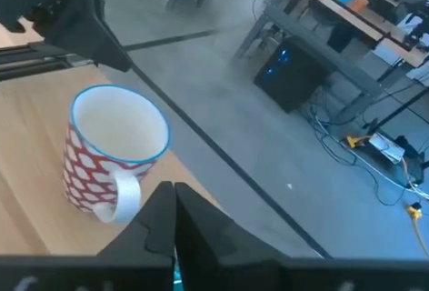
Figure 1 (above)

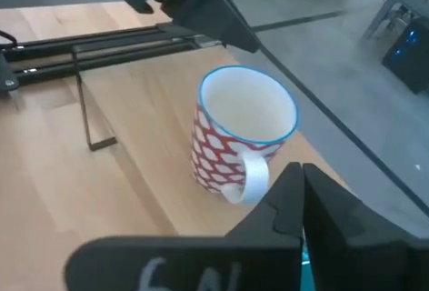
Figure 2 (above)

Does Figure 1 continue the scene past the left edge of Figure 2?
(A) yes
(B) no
B
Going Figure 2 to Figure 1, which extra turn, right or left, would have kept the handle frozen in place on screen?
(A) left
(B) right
A
